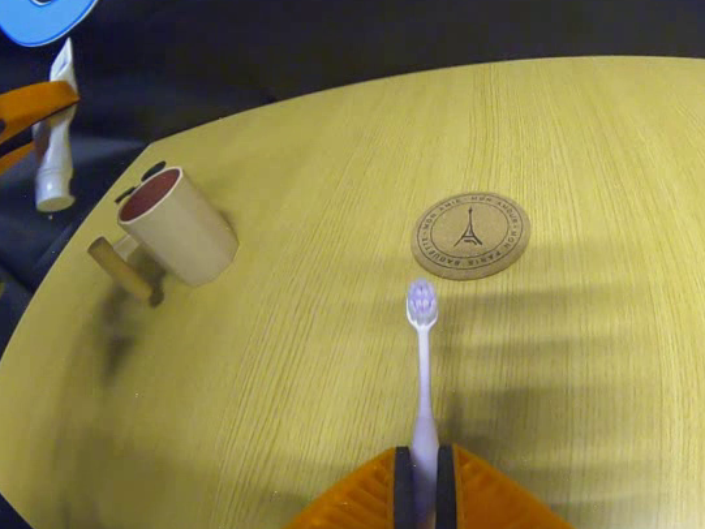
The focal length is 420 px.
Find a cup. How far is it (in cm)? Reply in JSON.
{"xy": [171, 220], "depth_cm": 31.8}
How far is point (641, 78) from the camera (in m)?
0.411
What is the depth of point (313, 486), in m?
0.221
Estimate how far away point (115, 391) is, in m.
0.313
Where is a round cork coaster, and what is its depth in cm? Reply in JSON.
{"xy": [472, 231], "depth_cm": 32.4}
